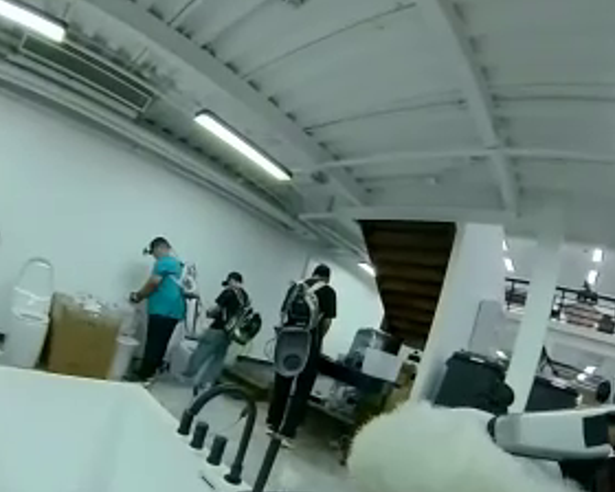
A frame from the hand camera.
Could you estimate how far the duster at (471, 473) is from the camera? (Unit: cm) ~14 centimeters.
Could you estimate how far the tub at (42, 444) is from the camera? (Unit: cm) ~83 centimeters.
Could you estimate how far the spot at pixel (512, 163) is from the camera? (Unit: cm) ~280 centimeters.
Could you estimate how far the spot at pixel (425, 273) is from the camera? (Unit: cm) ~462 centimeters.
Could you estimate how far the spot at pixel (14, 433) is from the camera? (Unit: cm) ~78 centimeters.
